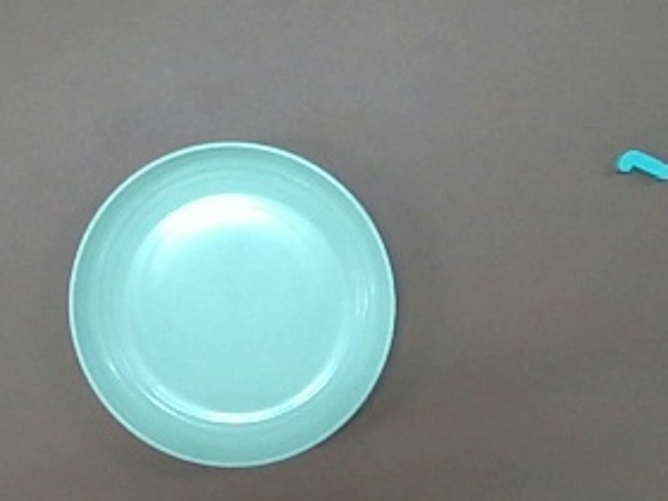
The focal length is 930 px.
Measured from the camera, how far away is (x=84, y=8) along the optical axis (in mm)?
571

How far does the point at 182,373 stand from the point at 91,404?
0.210 ft

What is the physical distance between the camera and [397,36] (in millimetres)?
582

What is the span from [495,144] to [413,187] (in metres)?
0.057

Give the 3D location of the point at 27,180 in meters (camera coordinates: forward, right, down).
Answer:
(0.572, -0.195, -0.045)

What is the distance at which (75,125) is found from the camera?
57.3cm

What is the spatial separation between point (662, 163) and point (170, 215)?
0.305 metres

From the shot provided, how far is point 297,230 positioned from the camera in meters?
0.572

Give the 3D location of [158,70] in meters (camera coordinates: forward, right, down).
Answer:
(0.575, -0.111, -0.113)

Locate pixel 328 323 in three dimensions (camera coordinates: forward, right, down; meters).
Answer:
(0.575, -0.005, 0.045)

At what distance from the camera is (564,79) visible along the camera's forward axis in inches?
23.17

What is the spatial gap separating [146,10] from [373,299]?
229 mm

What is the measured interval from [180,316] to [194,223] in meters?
0.059

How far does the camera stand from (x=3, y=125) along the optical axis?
571 millimetres

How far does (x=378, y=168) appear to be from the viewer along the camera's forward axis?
1.916ft

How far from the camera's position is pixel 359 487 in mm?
589

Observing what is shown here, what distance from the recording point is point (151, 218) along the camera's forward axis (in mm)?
565

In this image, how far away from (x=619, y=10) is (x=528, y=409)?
0.832 feet
